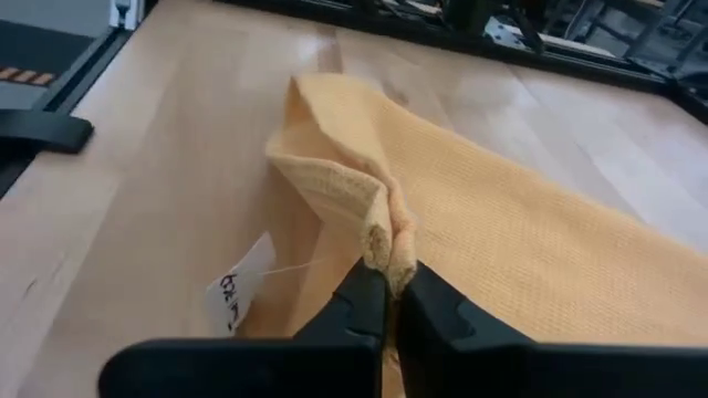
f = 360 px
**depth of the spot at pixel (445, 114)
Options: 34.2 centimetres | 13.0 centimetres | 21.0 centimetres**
34.2 centimetres

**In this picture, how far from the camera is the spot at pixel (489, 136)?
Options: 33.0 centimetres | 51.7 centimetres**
33.0 centimetres

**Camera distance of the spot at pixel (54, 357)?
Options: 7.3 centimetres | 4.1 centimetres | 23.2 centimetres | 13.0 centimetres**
13.0 centimetres

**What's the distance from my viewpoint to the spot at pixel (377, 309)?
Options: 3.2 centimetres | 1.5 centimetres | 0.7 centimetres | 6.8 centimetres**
6.8 centimetres

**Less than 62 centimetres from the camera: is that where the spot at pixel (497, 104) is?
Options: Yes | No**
Yes

